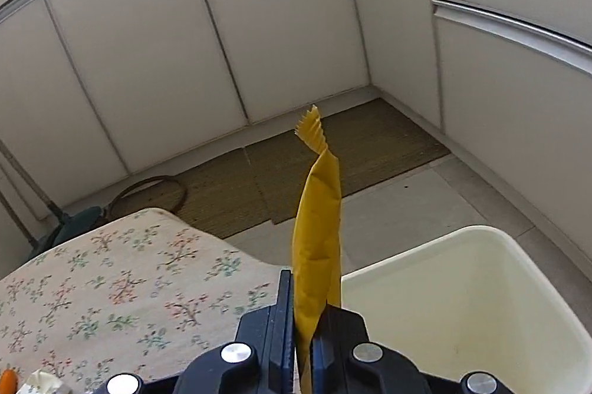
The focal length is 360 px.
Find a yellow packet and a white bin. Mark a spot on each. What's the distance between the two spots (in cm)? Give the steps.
Yellow packet: pixel (316, 246), depth ≈ 9.0 cm
White bin: pixel (463, 302), depth ≈ 41.6 cm
Offset in the image plane ≈ 23.8 cm
Depth offset = 41.6 - 9.0 = 32.6 cm
Distance = √(offset in the image plane² + depth offset²) = √(23.8² + 32.6²) = 40.4 cm
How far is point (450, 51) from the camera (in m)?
0.652
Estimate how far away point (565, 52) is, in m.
0.374
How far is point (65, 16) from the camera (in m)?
0.733
